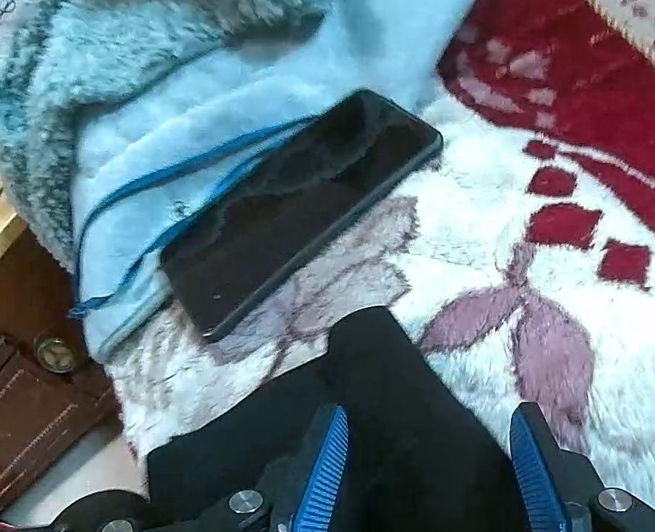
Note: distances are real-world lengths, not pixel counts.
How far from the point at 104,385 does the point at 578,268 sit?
0.741m

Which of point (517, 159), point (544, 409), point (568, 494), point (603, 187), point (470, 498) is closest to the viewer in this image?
point (568, 494)

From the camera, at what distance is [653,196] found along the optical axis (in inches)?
6.45

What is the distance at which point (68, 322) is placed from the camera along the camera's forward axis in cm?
58.1

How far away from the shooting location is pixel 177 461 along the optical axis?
5.85 inches

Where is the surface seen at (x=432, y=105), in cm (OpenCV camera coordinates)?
(6.1, -10.0, 25.9)

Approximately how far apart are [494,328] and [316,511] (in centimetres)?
10.1

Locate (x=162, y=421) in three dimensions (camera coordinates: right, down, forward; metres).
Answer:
(-0.087, 0.076, 0.209)

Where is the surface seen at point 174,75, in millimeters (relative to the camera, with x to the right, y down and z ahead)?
(-99, -117, 250)

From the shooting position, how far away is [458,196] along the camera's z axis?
20.2cm

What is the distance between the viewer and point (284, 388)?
15.6 centimetres

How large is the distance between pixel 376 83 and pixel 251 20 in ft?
0.290

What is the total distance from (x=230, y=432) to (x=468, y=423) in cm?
8.4

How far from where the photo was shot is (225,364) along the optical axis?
201mm

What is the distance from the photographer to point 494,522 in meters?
0.094

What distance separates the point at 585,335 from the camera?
138mm

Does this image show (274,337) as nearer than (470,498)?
No

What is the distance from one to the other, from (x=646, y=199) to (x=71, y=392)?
2.593 ft

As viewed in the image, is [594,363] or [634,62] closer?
[594,363]

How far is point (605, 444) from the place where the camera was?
0.112 meters

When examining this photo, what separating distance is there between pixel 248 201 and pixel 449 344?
141mm

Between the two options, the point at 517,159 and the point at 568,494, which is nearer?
the point at 568,494

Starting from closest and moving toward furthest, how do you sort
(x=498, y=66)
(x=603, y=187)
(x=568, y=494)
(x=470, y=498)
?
(x=568, y=494) → (x=470, y=498) → (x=603, y=187) → (x=498, y=66)
